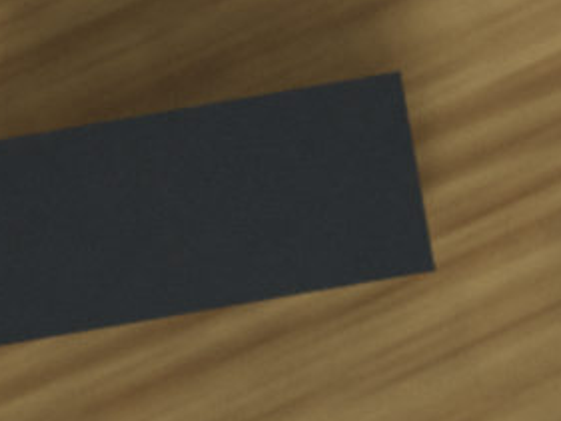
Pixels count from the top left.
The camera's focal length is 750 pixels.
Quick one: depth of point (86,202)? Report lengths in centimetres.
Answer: about 16 cm
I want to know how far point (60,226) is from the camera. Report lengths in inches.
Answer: about 6 in
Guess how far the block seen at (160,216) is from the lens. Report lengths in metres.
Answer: about 0.16 m
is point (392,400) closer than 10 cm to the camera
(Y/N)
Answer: N
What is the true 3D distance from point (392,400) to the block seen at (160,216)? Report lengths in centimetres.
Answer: about 8 cm
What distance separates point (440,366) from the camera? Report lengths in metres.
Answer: about 0.19 m
